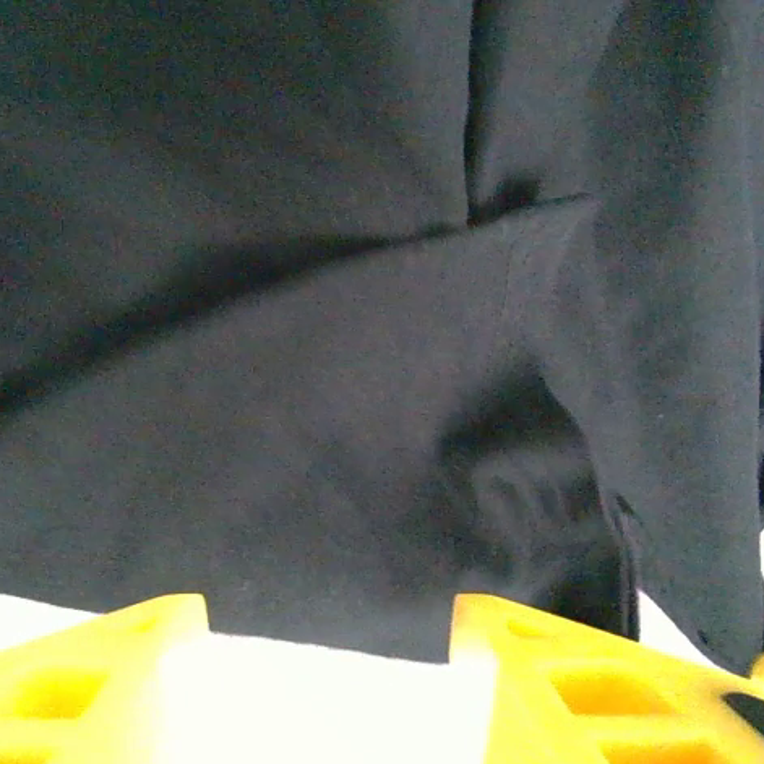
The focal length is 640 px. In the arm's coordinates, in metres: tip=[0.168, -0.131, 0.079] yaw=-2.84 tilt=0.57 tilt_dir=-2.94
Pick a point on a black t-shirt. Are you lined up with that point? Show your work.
Black t-shirt: pixel (279, 325)
Spot straight below the gripper: (160, 418)
Gap right in the image: about 0.032 m
Gap up in the image: about 0.015 m
Image right, in the arm's axes = (cos(yaw), sin(yaw)) = (cos(-2.84), sin(-2.84)) = (-0.955, -0.297)
Image up, in the arm's axes = (-sin(yaw), cos(yaw)) = (0.297, -0.955)
Move = gap right * image right + gap up * image up = 0.032 * (-0.955, -0.297) + 0.015 * (0.297, -0.955) = (-0.026, -0.024) m
Goal = tip + move = (0.168, -0.131) + (-0.026, -0.024) = (0.142, -0.155) m
Distance to move = sqrt((-0.026)^2 + (-0.024)^2) = 0.035 m
Lined up (within 0.02 m)? 0.035 >= 0.02, so no
